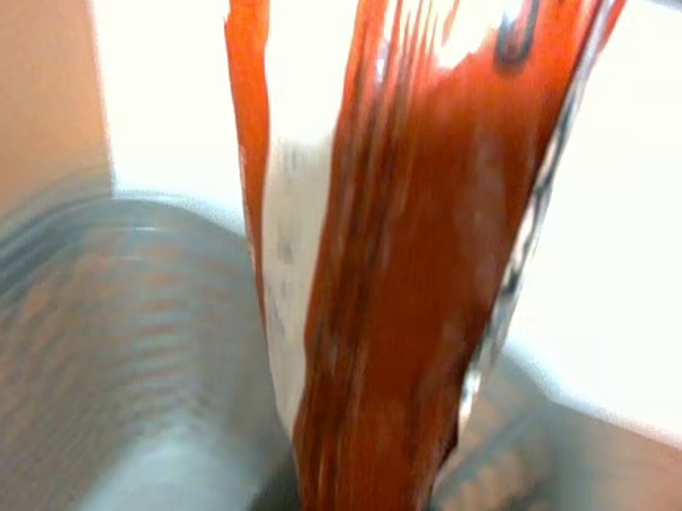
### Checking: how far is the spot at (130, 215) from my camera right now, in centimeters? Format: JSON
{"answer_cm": 32.9}

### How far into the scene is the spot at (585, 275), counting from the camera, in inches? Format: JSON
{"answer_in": 19.5}

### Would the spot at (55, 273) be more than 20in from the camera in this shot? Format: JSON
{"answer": false}

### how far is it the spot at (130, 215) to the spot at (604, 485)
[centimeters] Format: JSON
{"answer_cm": 52.4}

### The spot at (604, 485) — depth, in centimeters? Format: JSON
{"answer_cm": 52.1}

